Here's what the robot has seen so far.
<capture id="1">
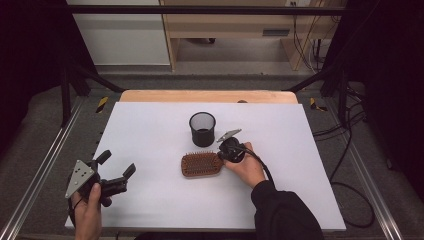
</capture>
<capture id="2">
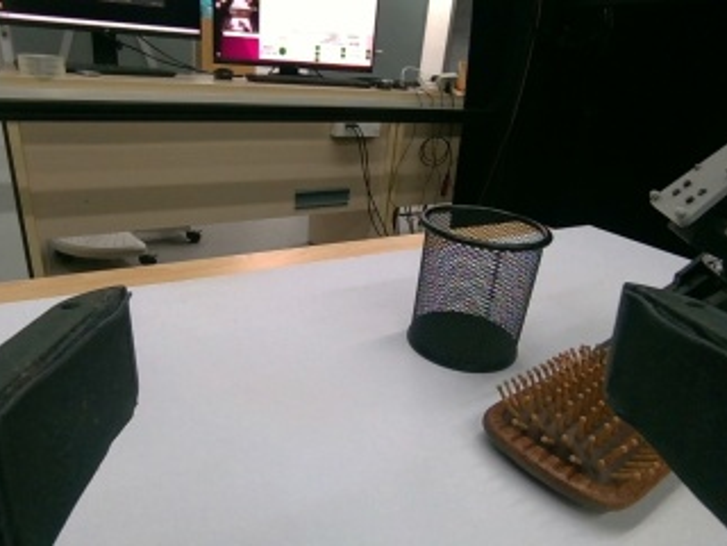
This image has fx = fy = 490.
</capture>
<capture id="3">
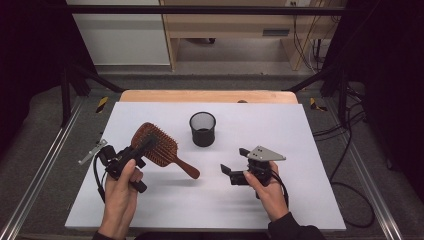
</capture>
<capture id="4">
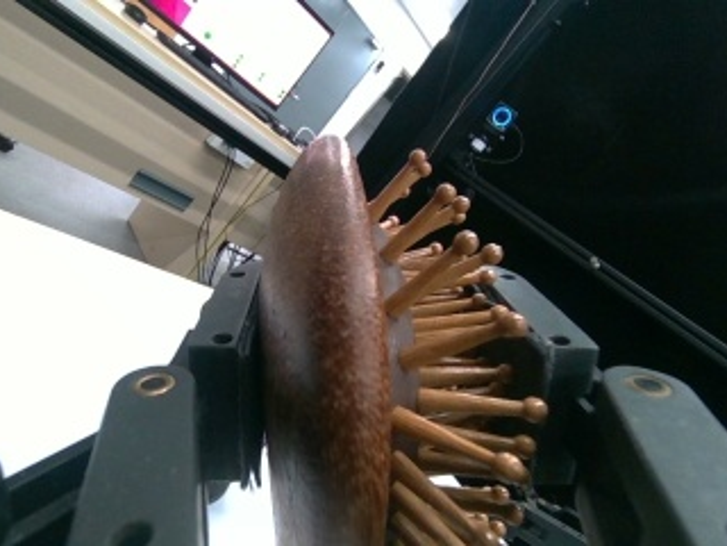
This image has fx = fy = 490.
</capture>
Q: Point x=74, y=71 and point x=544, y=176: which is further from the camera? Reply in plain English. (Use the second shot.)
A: For point x=74, y=71 versus point x=544, y=176, the deeper object is point x=544, y=176.
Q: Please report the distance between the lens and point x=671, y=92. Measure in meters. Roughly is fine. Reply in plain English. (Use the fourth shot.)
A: In camera coordinates, point x=671, y=92 has a depth of 1.3 m.
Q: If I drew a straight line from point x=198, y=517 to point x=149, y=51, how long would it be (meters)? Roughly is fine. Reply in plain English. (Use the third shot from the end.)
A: Taking depth into account, point x=198, y=517 and point x=149, y=51 are 2.0 m apart.
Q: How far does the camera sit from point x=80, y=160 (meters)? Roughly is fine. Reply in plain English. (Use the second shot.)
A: From where the picture was taken, point x=80, y=160 is about 1.3 m away.
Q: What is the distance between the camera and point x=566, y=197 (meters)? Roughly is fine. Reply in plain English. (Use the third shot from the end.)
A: The distance between the camera and point x=566, y=197 comes out to 1.7 m.
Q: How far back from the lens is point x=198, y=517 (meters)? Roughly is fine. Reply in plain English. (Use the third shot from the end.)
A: Point x=198, y=517 has a depth from the camera of 0.2 m.
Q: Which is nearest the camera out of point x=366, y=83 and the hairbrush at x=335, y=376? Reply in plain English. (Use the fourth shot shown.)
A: Between point x=366, y=83 and the hairbrush at x=335, y=376, the one more in the foreground is the hairbrush at x=335, y=376.
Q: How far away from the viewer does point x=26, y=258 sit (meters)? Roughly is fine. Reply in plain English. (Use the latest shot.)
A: Point x=26, y=258 appears at a camera distance of 0.4 m.
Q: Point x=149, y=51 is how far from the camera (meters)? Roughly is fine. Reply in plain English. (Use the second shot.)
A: In camera coordinates, point x=149, y=51 has a depth of 1.8 m.
